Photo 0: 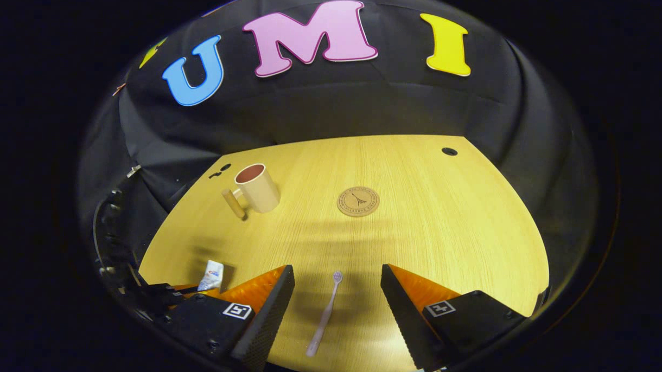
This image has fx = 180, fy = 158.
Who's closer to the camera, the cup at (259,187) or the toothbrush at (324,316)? toothbrush
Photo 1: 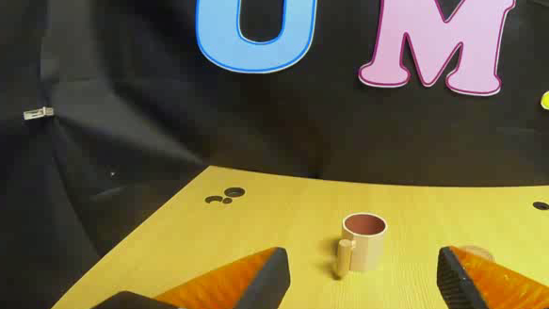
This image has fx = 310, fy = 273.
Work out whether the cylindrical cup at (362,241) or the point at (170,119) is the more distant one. point at (170,119)
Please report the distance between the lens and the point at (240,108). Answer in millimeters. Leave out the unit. 740
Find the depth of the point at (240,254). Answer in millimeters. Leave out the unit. 542
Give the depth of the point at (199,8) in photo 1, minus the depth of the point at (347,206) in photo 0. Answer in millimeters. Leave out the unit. 265
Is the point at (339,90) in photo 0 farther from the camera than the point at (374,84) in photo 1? no
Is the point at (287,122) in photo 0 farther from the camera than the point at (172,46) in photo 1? no
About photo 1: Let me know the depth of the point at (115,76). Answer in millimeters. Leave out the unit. 753
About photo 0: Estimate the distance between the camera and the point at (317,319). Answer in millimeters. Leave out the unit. 183
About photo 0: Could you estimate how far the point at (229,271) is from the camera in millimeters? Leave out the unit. 265
